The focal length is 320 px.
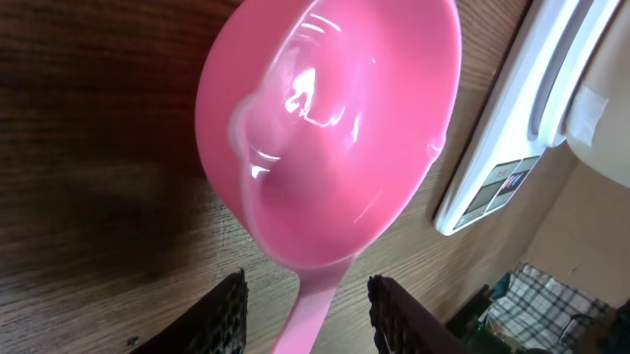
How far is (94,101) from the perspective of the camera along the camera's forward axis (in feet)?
0.210

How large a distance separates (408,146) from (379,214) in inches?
0.94

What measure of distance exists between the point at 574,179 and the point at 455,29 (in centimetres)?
101.3

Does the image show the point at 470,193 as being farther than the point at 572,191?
No

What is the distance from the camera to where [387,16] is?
8.2 centimetres

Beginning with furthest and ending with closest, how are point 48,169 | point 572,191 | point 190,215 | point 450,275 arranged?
point 572,191 → point 450,275 → point 190,215 → point 48,169

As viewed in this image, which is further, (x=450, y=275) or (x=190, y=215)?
(x=450, y=275)

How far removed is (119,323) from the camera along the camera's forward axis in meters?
0.091

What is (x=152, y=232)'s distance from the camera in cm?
8.5

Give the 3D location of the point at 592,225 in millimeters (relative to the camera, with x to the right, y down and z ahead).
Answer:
(721, 124, 822)

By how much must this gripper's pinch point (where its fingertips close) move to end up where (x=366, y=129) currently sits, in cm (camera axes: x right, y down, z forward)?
(1.8, -5.0, 1.0)

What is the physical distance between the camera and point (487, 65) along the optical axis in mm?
182

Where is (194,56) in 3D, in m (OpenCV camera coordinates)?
(-0.028, -0.028, 0.073)

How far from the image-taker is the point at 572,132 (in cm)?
19.5

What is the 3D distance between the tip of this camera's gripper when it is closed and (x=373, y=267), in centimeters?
11.3

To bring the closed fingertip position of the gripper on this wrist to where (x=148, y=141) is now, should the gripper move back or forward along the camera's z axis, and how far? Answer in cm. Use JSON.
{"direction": "back", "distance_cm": 2.1}

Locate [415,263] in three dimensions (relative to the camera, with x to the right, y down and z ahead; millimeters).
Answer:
(80, 68, 254)

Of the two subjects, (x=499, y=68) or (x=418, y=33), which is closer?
(x=418, y=33)

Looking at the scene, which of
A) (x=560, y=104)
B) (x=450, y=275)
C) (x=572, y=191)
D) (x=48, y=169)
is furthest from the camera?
(x=572, y=191)

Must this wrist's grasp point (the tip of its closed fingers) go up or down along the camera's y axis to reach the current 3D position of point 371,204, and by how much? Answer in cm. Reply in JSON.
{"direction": "up", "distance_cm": 2.5}

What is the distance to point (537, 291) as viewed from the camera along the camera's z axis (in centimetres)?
87.1

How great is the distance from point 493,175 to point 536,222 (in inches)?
28.02

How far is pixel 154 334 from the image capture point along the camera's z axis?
0.102 metres

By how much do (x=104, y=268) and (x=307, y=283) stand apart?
0.052 m

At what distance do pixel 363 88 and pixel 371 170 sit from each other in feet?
0.087

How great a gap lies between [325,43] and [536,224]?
36.12 inches

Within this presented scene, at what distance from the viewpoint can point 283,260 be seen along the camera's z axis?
0.071 m
